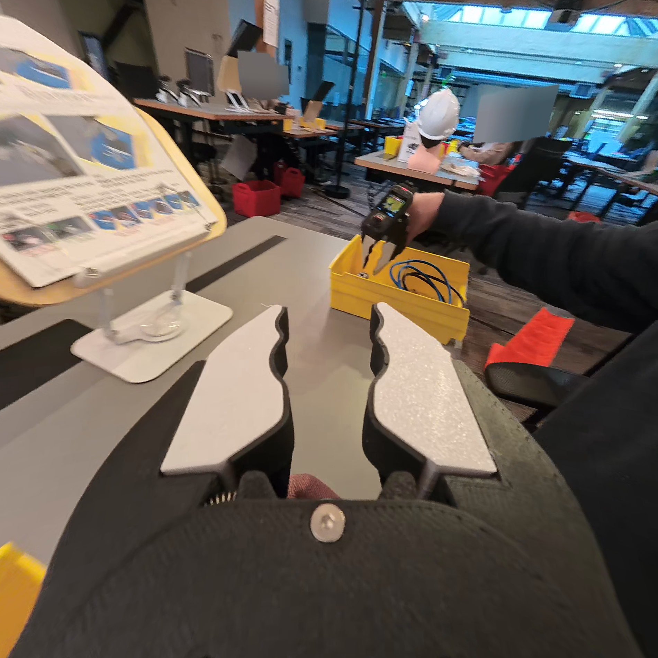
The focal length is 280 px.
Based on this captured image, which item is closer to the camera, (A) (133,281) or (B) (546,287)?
(B) (546,287)

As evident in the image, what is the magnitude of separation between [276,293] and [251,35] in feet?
8.550

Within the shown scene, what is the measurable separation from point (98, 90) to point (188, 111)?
6.827 ft

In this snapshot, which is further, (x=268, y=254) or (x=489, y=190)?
(x=489, y=190)

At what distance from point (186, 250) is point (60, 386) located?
268 millimetres

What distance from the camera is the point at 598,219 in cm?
370.4

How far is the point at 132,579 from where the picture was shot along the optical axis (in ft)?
0.140

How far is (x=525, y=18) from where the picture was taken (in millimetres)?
4933

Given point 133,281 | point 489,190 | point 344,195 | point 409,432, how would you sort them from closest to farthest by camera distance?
point 409,432 < point 133,281 < point 489,190 < point 344,195

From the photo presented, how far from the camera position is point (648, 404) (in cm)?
27.1

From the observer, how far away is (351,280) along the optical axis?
56.1 cm

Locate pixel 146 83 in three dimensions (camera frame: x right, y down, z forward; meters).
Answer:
(-1.435, -1.940, 2.206)

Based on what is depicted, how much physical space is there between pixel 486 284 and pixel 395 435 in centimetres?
273.5

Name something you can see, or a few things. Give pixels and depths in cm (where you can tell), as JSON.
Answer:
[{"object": "white stand", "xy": [152, 339], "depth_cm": 48.6}, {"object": "blue cord", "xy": [427, 278]}, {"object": "bin", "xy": [396, 303]}, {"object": "grey table", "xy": [105, 411], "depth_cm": 38.6}]

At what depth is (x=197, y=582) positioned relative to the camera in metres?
0.042

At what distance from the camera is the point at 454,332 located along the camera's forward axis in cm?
54.8

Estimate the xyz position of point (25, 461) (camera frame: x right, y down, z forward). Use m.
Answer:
(-0.356, 0.155, 0.327)

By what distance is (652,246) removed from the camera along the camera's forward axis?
34.0cm
